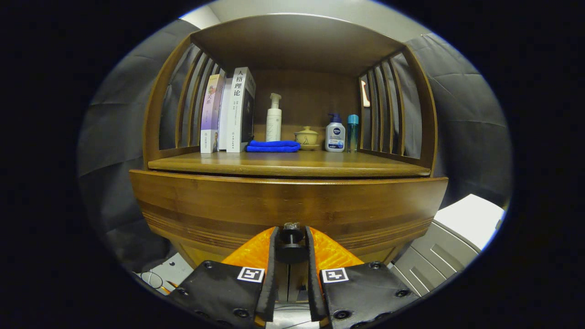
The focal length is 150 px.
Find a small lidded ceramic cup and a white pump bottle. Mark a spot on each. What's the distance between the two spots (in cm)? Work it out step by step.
Small lidded ceramic cup: pixel (306, 136), depth ≈ 41.1 cm
White pump bottle: pixel (274, 119), depth ≈ 38.6 cm
Offset in the image plane ≈ 10.2 cm
Depth offset = 41.1 − 38.6 = 2.5 cm
Distance = √(offset in the image plane² + depth offset²) = √(10.2² + 2.5²) = 10.5 cm
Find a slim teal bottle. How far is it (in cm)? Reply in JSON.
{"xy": [353, 132], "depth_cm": 42.5}
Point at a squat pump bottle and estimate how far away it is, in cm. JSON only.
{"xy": [334, 135], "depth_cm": 42.1}
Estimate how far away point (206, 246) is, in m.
0.162
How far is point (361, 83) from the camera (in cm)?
43.1
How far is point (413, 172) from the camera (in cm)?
19.4
